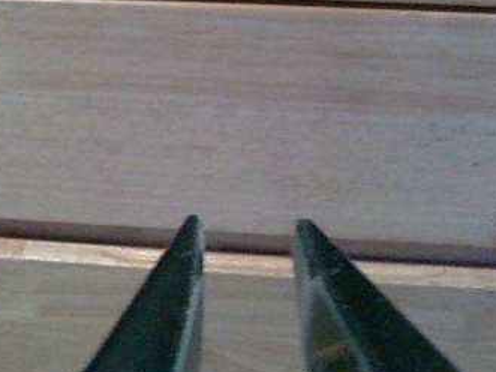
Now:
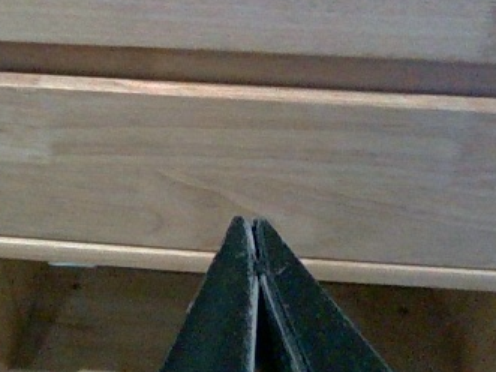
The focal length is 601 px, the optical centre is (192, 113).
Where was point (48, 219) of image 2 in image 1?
[37, 369]
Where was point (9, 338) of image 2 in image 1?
out of view
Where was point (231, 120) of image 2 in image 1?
[225, 292]
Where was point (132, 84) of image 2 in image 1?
[121, 254]
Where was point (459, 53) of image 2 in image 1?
[466, 237]
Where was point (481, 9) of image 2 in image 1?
[491, 201]
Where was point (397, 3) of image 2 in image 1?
[401, 194]
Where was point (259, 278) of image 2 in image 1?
on the gripper
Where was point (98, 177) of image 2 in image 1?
[87, 336]
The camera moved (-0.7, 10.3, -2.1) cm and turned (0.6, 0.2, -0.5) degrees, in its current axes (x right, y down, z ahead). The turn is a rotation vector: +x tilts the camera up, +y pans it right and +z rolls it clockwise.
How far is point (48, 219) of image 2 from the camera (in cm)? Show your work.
In image 1: (37, 369)
Lens distortion: small
Without the rotation = (37, 369) rotated by (-0.6, -0.2, 0.5) degrees = (32, 375)
Disparity in y = 375 − 219 = 156 px
Pixels from centre = 375 − 113 = 262 px
Depth = (focal length × move down − pixels from centre × move ahead) / disparity = (601 × 10.3 − 262 × (-2.1)) / 156 = (6190.3 − (-550.2)) / 156 = 6740.5 / 156 = 43.2 cm
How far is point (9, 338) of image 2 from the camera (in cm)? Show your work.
In image 1: out of view, so can't triangulate
Depth by eye ≈ 74.6 cm
